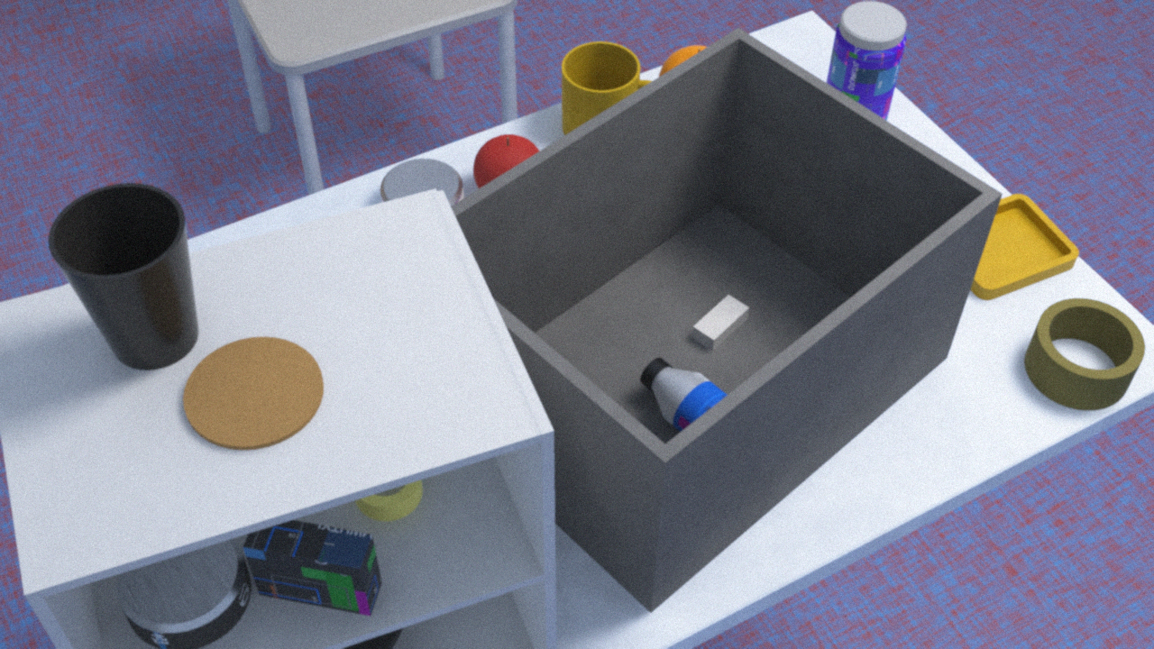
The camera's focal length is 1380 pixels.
The picture puts the surface at x=777, y=194 at a depth of 137 cm.
In this image, the depth of the block seen at x=720, y=323 is roughly 132 cm.
In this image, the depth of the surface at x=646, y=287 is roughly 138 cm.
